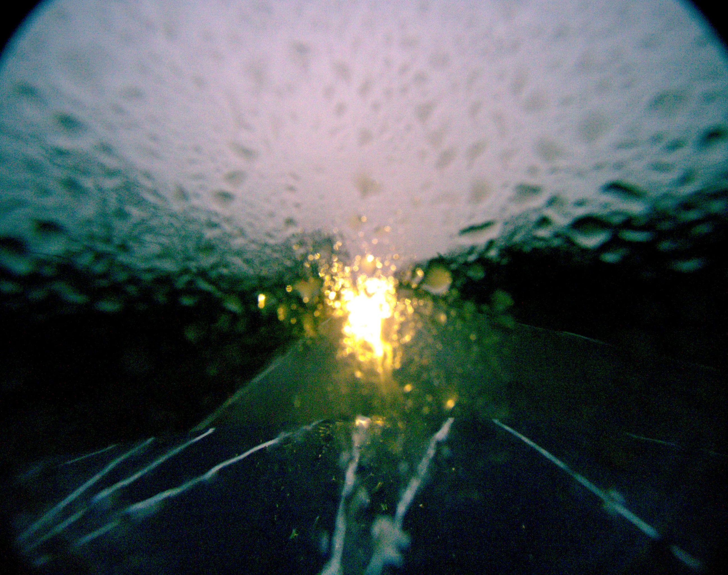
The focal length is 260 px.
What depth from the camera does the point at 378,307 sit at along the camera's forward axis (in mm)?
19368

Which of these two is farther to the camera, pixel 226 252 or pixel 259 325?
pixel 226 252

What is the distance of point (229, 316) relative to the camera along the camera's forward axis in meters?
11.7

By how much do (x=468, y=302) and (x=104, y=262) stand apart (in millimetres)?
37956

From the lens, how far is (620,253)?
1069 centimetres

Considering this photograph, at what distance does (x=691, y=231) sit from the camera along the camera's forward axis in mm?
9865

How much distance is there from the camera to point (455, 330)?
30.9ft

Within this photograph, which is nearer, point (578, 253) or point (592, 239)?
point (592, 239)

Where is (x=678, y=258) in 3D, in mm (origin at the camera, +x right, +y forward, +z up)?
(11813, 9627, 1201)

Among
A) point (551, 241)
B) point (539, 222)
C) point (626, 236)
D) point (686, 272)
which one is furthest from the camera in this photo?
point (539, 222)

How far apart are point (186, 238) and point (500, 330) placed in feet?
139

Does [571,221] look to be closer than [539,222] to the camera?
Yes

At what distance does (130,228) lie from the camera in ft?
98.0

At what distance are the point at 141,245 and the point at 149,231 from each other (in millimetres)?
11427

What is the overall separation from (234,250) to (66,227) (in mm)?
17206

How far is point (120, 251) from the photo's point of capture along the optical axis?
94.8ft

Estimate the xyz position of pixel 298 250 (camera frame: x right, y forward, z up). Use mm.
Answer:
(-15004, 57539, 8865)

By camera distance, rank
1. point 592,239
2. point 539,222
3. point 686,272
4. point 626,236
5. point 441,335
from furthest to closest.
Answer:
point 539,222, point 592,239, point 626,236, point 686,272, point 441,335

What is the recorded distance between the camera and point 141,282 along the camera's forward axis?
31.8 m

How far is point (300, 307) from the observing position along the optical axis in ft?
87.6

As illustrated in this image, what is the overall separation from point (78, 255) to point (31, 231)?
4.88m

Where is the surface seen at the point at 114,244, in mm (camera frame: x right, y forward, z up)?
(-31449, 32024, 5737)

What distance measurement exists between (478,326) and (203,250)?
45.9 metres
